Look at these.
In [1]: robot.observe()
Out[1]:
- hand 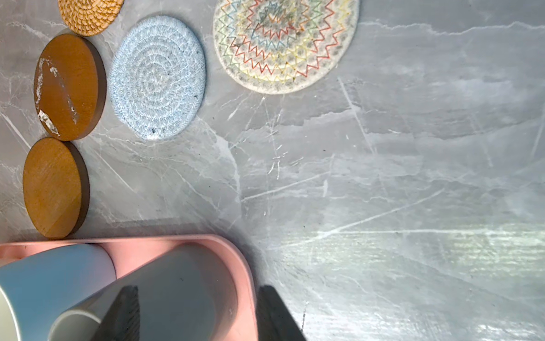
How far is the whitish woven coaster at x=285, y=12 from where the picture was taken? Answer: 21.7 cm
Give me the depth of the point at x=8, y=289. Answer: 21.1 cm
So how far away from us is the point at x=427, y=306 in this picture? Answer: 22.6 cm
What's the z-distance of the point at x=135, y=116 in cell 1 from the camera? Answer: 27.1 cm
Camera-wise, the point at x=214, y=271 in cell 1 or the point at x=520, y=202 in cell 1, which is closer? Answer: The point at x=520, y=202 in cell 1
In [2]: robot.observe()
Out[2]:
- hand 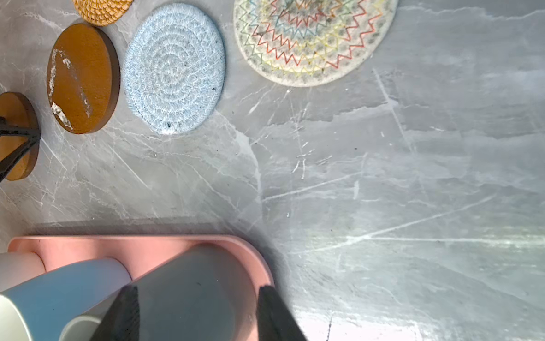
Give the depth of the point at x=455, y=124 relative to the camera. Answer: 19.6 cm
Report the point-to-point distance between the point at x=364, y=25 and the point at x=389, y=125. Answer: 5.9 cm
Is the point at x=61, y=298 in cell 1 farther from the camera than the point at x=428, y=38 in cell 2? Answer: Yes
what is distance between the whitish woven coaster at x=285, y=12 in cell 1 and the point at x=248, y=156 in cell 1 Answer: 10.4 cm
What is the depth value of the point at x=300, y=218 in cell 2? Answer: 23.4 cm
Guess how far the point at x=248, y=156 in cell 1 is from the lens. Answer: 24.8 cm
